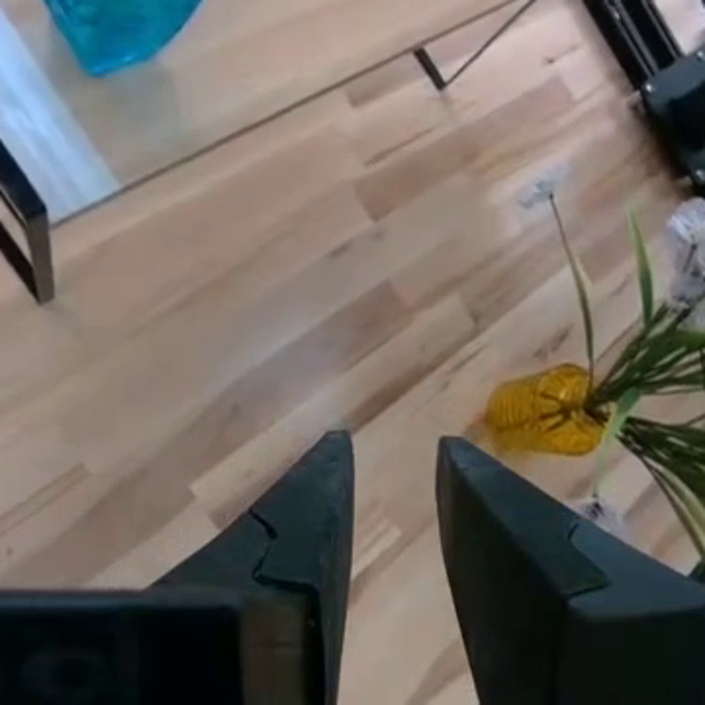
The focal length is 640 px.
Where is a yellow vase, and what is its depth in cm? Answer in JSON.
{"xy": [539, 420], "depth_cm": 50.7}
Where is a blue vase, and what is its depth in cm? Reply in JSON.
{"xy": [116, 30], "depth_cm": 29.2}
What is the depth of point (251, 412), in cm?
47.4
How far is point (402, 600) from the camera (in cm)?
49.8
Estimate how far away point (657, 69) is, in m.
0.68
